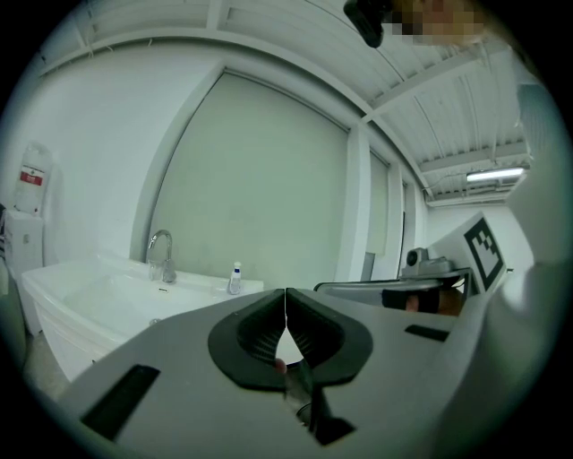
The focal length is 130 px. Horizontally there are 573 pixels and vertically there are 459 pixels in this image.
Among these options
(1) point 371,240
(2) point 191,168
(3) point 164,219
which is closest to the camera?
(3) point 164,219

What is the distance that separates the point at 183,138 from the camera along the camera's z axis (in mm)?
713

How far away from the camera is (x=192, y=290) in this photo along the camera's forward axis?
550mm

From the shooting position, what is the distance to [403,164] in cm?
181.1

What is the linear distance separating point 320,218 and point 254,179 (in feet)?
2.20

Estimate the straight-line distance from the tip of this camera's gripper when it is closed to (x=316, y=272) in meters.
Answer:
1.17

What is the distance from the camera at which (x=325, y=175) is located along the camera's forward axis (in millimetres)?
1261

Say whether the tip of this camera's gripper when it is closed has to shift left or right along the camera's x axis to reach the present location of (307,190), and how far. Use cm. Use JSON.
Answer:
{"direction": "right", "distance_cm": 18.5}

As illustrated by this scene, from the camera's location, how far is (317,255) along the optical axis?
1196 mm

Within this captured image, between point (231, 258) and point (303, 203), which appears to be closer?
point (231, 258)

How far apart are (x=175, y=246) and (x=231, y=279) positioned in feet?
1.49

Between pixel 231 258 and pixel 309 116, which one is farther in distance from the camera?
pixel 309 116

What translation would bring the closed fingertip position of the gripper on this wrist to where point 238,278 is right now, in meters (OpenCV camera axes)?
(-0.250, 0.205, 0.538)

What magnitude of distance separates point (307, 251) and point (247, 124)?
1185 mm

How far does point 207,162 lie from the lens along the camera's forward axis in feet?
2.62

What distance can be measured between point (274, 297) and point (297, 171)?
116.2 centimetres

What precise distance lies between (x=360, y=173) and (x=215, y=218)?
1429mm

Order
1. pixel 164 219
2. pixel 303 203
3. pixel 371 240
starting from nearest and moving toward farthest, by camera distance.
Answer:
pixel 164 219, pixel 303 203, pixel 371 240

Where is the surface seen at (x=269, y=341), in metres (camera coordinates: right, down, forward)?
(-0.012, 0.080, 0.079)

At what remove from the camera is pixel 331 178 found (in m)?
1.30

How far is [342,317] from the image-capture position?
63 millimetres

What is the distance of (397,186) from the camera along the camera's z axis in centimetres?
177.0

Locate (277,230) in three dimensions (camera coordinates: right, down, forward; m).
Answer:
(-0.059, 0.021, 1.026)

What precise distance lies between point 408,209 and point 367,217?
1.91 metres

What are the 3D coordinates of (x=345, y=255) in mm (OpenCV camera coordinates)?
(594, 270, 1270)

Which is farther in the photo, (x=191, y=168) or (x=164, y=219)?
(x=191, y=168)

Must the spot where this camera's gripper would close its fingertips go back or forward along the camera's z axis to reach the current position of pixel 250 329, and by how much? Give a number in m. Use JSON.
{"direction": "back", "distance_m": 0.046}
